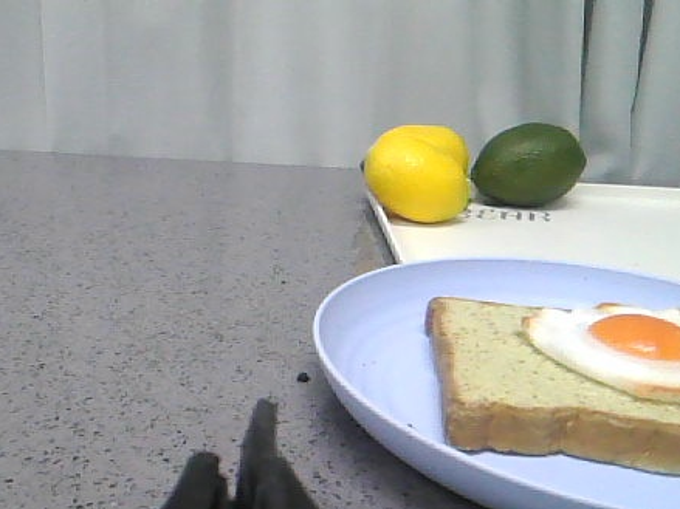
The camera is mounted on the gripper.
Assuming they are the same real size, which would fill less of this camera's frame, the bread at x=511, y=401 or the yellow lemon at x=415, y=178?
the yellow lemon
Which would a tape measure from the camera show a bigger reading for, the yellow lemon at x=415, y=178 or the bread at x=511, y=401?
the yellow lemon
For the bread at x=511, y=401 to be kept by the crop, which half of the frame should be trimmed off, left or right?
left
